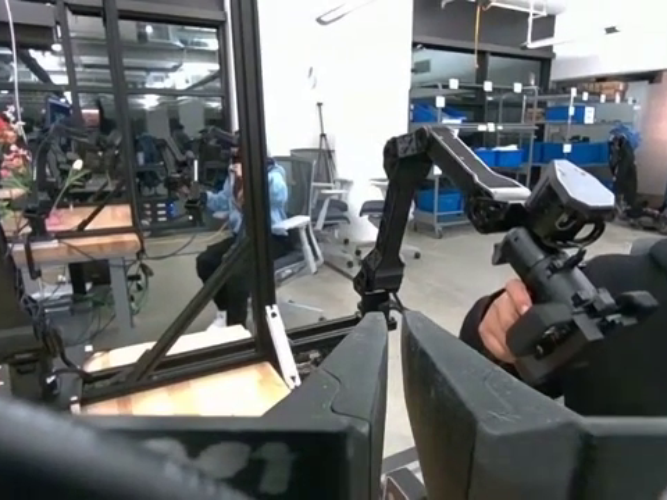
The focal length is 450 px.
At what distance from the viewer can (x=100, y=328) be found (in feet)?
8.17

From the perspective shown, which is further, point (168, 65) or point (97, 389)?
point (168, 65)

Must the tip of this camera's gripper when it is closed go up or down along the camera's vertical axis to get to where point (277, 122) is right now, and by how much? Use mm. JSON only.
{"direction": "up", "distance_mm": 1288}

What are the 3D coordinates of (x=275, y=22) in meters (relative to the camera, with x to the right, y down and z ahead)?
(-0.546, -2.175, 4.342)

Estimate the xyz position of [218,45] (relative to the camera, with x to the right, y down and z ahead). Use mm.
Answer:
(-1169, -2102, 4679)

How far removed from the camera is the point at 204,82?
4716 millimetres

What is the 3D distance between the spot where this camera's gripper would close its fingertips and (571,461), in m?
0.07

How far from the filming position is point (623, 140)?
4.61 metres

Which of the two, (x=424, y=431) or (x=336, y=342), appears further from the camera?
(x=336, y=342)

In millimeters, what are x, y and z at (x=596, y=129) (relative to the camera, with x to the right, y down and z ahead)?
(2920, -1333, 4815)

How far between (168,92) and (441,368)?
5.17 meters

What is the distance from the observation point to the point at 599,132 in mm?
4804

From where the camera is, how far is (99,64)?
4.34 metres

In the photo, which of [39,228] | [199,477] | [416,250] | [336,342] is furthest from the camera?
[416,250]

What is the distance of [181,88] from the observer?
4688mm

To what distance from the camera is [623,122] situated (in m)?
4.69

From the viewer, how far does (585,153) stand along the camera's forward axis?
15.869 feet

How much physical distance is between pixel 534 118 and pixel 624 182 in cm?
119.0

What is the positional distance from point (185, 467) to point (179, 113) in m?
5.13

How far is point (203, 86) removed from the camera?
4.72 meters

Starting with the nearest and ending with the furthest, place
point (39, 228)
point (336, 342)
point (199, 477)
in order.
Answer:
point (199, 477), point (336, 342), point (39, 228)

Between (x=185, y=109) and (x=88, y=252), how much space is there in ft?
10.84

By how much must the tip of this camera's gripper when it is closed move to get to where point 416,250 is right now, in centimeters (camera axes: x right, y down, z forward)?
(82.7, -1.3, 442.3)

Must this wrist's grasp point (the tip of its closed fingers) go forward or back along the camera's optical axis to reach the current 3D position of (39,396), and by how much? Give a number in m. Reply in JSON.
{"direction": "forward", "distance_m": 0.583}

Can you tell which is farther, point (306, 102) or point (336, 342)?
point (306, 102)

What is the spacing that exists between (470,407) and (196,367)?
0.80 m

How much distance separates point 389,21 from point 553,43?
1873 millimetres
